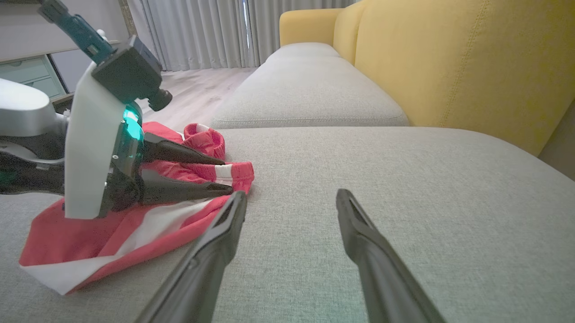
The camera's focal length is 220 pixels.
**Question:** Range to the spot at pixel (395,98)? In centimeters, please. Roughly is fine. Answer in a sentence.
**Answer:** Measured from the camera, the spot at pixel (395,98) is 74 cm away.

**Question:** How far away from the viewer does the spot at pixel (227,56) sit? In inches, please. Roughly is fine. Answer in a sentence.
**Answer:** From the lens, the spot at pixel (227,56) is about 133 in away.

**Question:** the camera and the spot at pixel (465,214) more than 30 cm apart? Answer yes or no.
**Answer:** no

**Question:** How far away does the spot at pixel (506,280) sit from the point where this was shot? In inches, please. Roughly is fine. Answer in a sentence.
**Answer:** Along the camera's viewing axis, the spot at pixel (506,280) is 6 in out.

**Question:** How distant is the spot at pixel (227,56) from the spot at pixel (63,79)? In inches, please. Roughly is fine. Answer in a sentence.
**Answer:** Going straight from the spot at pixel (63,79) to the spot at pixel (227,56) covers 85 in.

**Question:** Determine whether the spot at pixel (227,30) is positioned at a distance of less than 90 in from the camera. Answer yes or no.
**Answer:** no

